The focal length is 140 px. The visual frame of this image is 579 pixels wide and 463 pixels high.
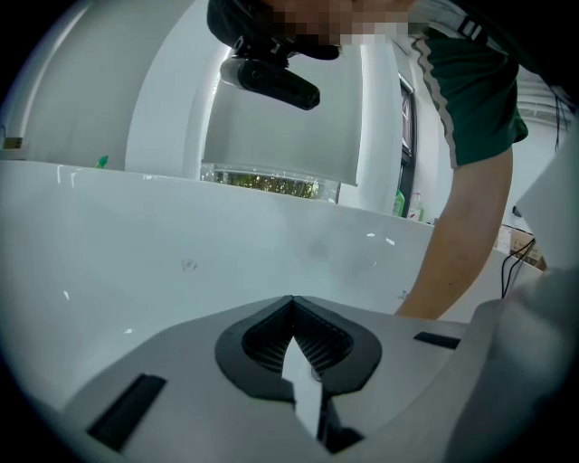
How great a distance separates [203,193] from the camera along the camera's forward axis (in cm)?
26.1

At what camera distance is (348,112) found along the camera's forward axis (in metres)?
0.543

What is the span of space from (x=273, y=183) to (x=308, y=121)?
0.421 meters

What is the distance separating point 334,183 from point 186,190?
0.867 m

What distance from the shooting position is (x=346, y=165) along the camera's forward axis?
62.7cm

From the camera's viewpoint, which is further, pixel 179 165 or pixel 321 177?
pixel 321 177

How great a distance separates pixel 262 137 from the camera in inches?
18.36

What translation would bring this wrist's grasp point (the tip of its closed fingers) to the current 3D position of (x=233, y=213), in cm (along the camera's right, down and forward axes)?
(-13.6, -9.3, 18.4)

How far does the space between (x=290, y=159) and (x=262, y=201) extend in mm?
327

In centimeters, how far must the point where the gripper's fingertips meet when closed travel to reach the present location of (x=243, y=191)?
25.6

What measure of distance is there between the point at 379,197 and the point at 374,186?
0.061 m

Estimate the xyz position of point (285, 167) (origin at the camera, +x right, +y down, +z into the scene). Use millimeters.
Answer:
(-22, -262, 530)

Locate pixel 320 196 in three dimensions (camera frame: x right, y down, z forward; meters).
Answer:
(0.213, -0.249, 0.944)

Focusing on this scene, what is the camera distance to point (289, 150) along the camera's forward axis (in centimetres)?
51.8

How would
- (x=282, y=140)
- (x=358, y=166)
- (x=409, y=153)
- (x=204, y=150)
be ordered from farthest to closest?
1. (x=409, y=153)
2. (x=358, y=166)
3. (x=282, y=140)
4. (x=204, y=150)

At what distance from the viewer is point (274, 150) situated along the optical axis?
1.632 feet

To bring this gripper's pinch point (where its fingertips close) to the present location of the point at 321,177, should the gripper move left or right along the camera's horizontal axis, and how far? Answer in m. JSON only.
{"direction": "right", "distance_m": 0.135}

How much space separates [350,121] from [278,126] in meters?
0.398

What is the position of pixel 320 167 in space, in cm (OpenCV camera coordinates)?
(13.7, -29.3, 58.6)

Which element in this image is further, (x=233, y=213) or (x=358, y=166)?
(x=358, y=166)

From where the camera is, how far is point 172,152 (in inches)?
10.34

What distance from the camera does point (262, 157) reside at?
19.29 inches

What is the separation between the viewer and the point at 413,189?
0.959 meters

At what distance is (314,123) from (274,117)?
0.596 ft

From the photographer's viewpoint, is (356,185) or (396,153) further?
(356,185)

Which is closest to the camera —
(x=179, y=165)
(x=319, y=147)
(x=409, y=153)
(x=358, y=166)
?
(x=179, y=165)

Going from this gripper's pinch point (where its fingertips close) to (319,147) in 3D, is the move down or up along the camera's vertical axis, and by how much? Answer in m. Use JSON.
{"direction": "up", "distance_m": 0.434}
